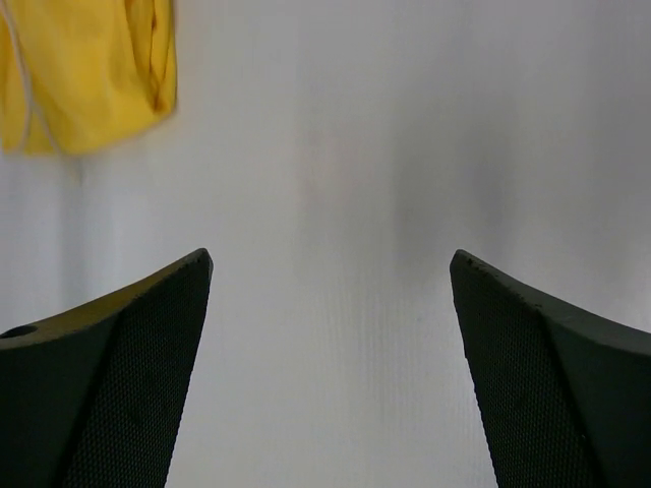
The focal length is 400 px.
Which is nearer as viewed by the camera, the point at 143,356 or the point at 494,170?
the point at 143,356

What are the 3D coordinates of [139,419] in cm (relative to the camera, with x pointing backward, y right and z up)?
(-9.9, -4.7, -4.3)

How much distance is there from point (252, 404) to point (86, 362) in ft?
1.038

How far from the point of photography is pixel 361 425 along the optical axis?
316 millimetres

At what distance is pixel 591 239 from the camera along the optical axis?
0.252m

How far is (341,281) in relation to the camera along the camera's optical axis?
0.334m

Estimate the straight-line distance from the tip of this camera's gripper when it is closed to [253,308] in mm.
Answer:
240

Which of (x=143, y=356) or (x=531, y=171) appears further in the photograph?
(x=531, y=171)

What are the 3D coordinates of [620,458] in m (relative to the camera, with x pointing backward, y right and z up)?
(-0.064, 0.049, -0.035)

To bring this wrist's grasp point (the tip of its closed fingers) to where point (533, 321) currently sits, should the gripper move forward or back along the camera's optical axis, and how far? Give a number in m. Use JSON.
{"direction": "back", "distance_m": 0.057}

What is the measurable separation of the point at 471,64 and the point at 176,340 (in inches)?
11.38

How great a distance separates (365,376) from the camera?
318mm

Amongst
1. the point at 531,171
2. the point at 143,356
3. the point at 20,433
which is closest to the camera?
the point at 20,433

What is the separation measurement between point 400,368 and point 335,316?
0.068 metres

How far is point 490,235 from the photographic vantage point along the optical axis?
0.922 ft

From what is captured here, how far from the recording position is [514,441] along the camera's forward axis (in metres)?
0.099

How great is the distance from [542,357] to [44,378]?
0.320 ft

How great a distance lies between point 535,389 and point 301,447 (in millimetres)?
297

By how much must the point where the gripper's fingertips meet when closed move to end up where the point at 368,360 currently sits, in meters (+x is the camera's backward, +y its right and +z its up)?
(-0.168, 0.036, -0.074)

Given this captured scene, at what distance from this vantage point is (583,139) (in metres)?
0.258

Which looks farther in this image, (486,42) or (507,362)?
(486,42)

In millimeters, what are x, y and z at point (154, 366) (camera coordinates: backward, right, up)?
(-106, -46, -32)

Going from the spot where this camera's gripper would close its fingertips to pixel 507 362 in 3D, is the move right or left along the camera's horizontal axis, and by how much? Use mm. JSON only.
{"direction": "right", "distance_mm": 49}

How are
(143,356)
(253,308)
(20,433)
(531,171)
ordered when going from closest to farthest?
1. (20,433)
2. (143,356)
3. (531,171)
4. (253,308)

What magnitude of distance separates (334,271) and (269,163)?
12.7 centimetres

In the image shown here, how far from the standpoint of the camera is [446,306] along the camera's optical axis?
0.957 ft

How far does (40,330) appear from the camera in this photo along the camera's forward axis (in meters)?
0.078
